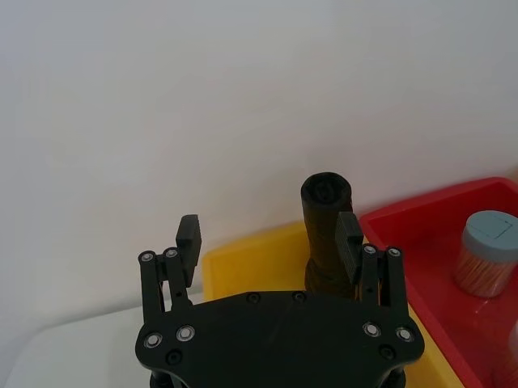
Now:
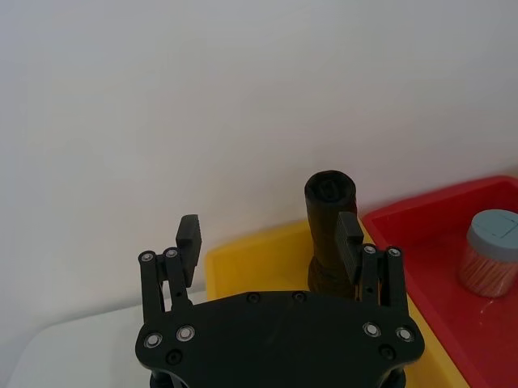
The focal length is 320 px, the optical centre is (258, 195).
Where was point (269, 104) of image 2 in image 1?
[266, 107]
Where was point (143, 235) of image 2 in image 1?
[141, 237]
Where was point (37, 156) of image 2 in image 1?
[35, 159]
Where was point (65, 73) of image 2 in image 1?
[63, 77]
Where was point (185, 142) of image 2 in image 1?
[183, 145]
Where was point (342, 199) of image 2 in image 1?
[338, 200]
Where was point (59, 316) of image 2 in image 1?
[57, 318]
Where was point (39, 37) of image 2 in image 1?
[37, 41]
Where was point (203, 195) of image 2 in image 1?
[201, 197]
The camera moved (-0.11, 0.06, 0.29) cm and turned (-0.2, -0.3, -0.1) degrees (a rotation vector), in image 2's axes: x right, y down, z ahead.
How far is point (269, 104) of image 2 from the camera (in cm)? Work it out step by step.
Same point in image 1: (266, 107)
Lens distortion: small
Without the rotation = (266, 107) rotated by (0.2, 0.3, 0.1) degrees = (268, 106)
Parallax in y = 106 - 104 = 2 px, too small to triangulate
Depth ≈ 29.4 cm
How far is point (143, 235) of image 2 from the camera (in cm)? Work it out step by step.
Same point in image 1: (141, 237)
Lens distortion: small
Without the rotation = (141, 237) rotated by (0.2, 0.3, 0.1) degrees = (143, 236)
Parallax in y = 236 - 235 = 1 px, too small to triangulate
Depth ≈ 37.3 cm
